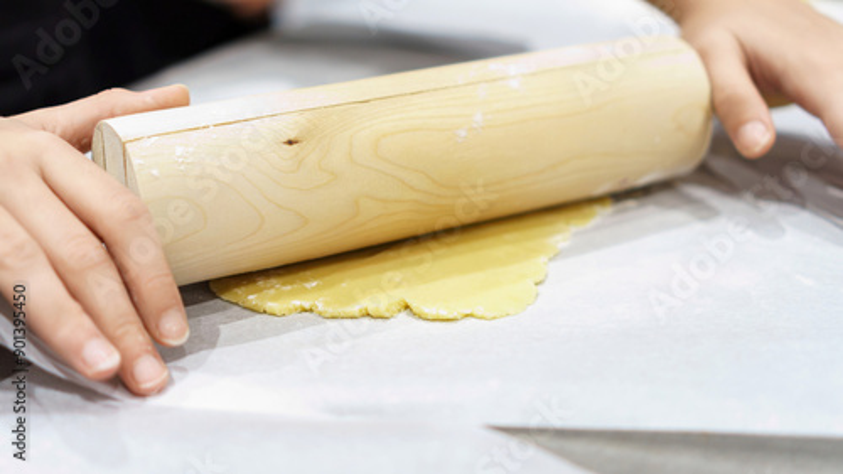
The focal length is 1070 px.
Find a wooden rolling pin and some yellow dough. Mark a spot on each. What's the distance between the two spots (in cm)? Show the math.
Wooden rolling pin: pixel (407, 154), depth ≈ 41.5 cm
Yellow dough: pixel (420, 274), depth ≈ 42.4 cm
Difference in the image plane ≈ 4.7 cm
Depth difference = 42.4 - 41.5 = 0.9 cm
Distance = √(difference in the image plane² + depth difference²) = √(4.7² + 0.9²) = 4.8 cm
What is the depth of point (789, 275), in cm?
42.5
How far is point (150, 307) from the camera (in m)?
0.37
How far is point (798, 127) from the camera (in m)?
0.56
